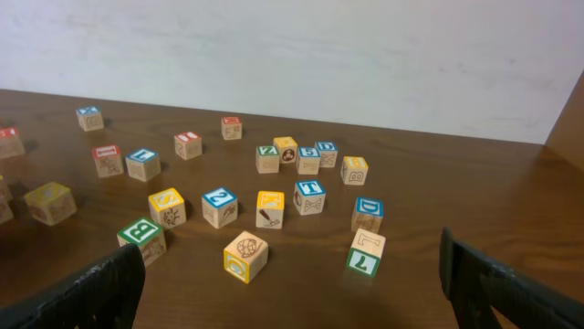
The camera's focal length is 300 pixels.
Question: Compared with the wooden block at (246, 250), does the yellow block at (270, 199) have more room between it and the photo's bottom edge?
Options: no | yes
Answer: yes

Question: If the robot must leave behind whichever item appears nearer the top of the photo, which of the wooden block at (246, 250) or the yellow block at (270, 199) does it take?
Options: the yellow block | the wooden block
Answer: the wooden block

